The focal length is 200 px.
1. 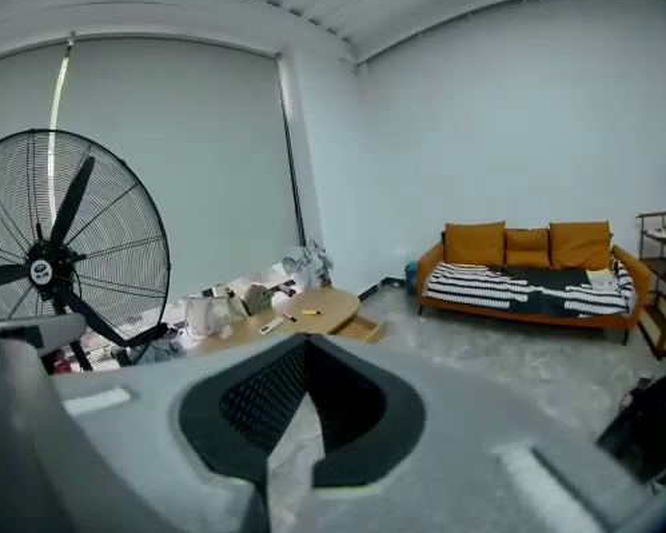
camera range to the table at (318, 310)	47.8 inches.
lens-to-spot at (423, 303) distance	65.2 inches.
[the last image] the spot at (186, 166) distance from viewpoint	39.5 inches.
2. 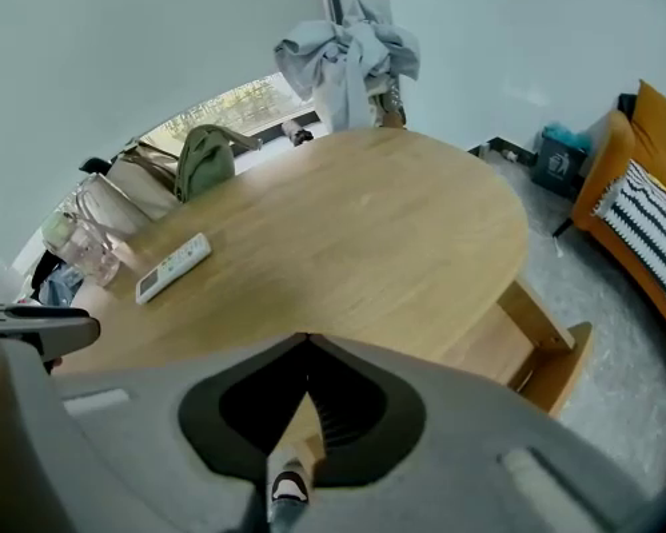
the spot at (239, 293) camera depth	9.4 inches.
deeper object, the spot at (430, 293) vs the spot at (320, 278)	The spot at (320, 278).
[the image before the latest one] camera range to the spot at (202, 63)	33.3 inches.
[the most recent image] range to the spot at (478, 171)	11.4 inches.
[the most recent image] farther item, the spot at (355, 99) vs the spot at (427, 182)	The spot at (355, 99).
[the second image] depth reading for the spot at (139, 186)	12.8 inches.
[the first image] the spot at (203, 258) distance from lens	47.4 inches.
